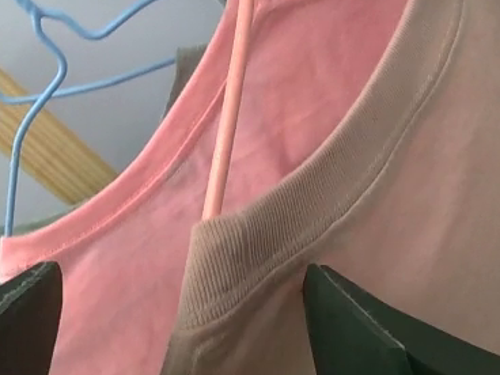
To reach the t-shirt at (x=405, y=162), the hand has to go right.
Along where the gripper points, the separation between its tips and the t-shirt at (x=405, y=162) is 31 mm.
